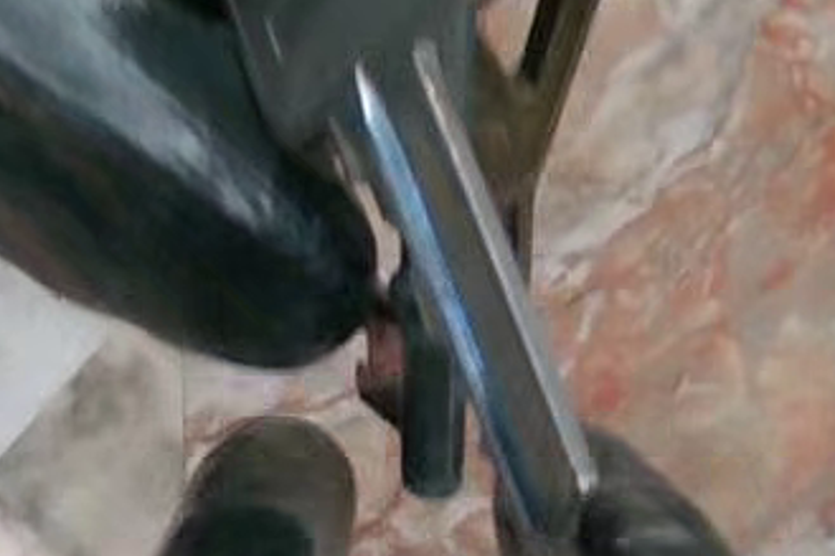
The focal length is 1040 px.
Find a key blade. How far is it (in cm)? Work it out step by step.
Location: (417, 156)
Endpoints: (381, 66), (563, 535)
Size in pixels = sqrt((563 - 381)^2 + (535 - 66)^2) = 503 px
Physical size ≈ 3.7 cm
Depth = focal length * physical size / size in pixels = 1040 * 3.7 / 503 = 7.7 cm
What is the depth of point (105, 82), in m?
0.077
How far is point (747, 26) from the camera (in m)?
0.491
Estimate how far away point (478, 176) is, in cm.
7.4
